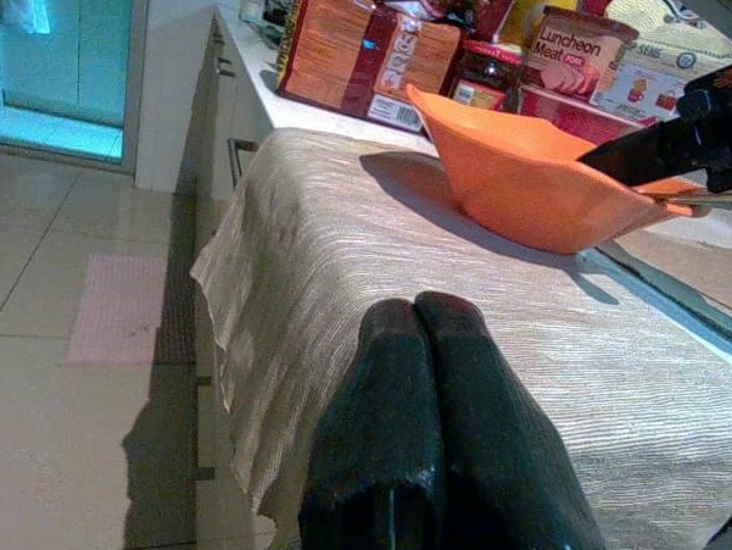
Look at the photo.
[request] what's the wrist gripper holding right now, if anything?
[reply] Nothing, its dark fingers are closed together with no object visible between them.
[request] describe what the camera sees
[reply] A dark gripper points over a counter covered with a beige striped cloth, with an orange bowl, a second dark gripper reaching in from the right, packaged food at the back and a tiled floor on the left.
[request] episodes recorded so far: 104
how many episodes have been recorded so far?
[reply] 104 episodes have been recorded so far.
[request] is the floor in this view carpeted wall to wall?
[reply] No, the floor is mostly pale tiles.
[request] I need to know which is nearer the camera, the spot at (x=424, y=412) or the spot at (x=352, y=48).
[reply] spot at (x=424, y=412)
